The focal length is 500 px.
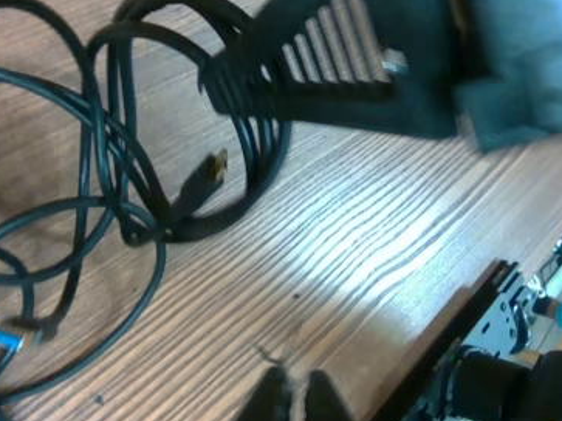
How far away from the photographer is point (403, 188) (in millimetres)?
443

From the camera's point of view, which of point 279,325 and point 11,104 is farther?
point 279,325

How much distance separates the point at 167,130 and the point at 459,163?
0.300 metres

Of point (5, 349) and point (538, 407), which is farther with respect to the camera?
point (538, 407)

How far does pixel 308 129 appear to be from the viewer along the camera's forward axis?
0.381 m

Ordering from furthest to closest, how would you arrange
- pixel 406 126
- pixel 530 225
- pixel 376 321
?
pixel 530 225 → pixel 376 321 → pixel 406 126

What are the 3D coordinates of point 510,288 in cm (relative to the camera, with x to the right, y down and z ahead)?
(24.2, 8.2, 51.7)

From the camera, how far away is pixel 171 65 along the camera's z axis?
0.316 m

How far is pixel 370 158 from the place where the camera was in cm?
41.9

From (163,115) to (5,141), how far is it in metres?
0.089

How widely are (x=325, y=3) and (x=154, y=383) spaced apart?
266 millimetres

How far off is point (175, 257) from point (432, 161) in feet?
0.863

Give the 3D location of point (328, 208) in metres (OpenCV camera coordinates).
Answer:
(0.038, -0.002, 0.396)

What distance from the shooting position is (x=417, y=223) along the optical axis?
457 mm

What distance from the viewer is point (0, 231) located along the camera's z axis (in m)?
0.256

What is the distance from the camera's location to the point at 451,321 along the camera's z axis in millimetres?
495

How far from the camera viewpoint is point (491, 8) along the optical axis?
0.331ft

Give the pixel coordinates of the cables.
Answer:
(102, 167)
